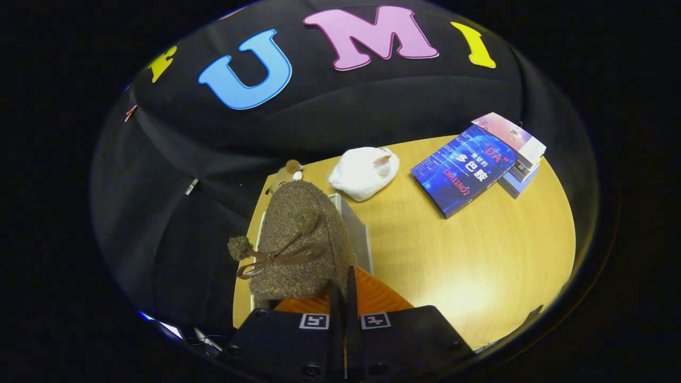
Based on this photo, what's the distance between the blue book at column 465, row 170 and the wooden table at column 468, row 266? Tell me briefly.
Somewhere around 9.9 inches.

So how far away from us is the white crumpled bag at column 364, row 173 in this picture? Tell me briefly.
The camera is 15.8 inches from the white crumpled bag at column 364, row 173.

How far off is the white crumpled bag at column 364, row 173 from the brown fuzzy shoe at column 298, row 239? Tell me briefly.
About 12.0 inches apart.

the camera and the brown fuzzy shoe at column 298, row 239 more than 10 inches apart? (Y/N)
N

